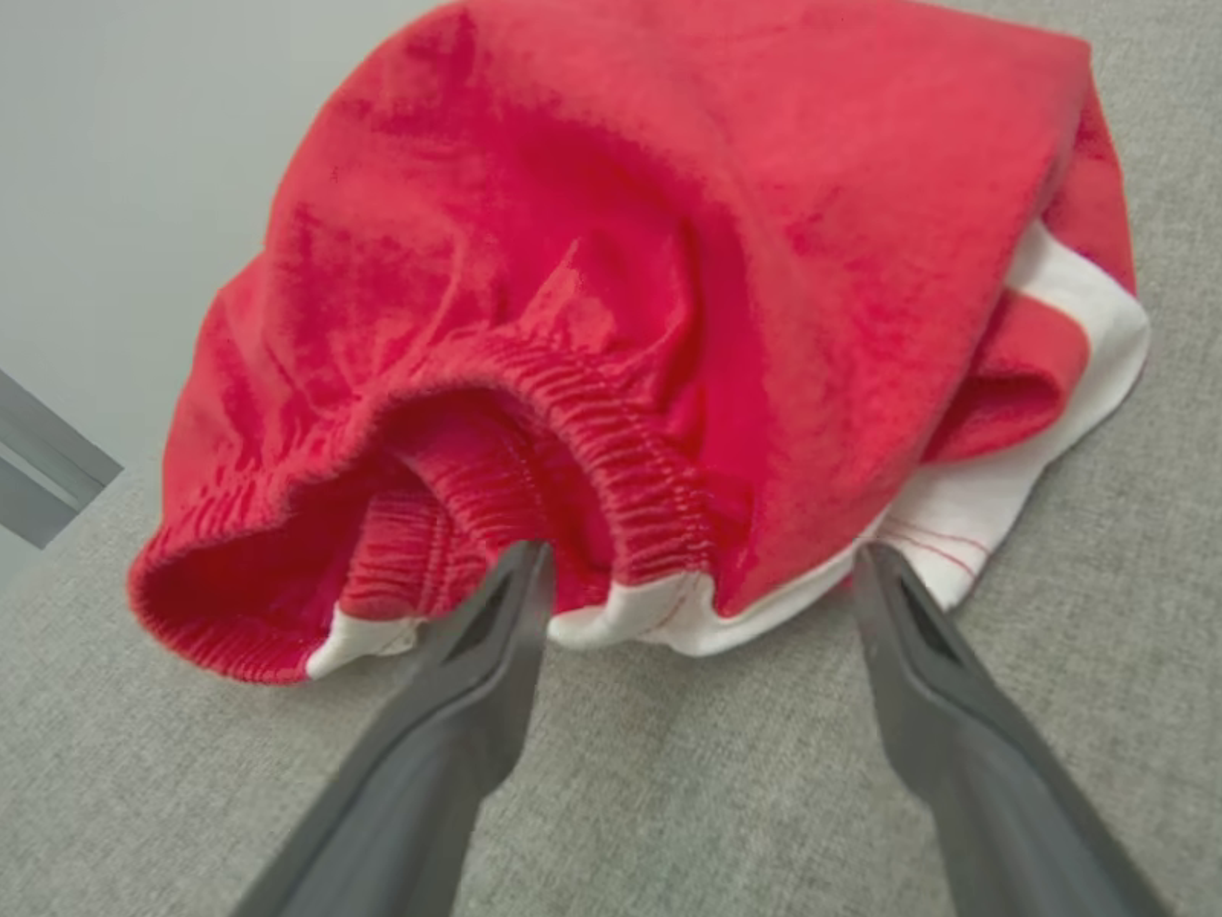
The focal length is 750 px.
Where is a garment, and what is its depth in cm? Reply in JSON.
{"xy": [677, 311], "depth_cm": 12.0}
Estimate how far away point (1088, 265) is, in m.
0.139
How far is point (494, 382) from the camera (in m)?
0.108
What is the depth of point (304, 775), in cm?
15.0
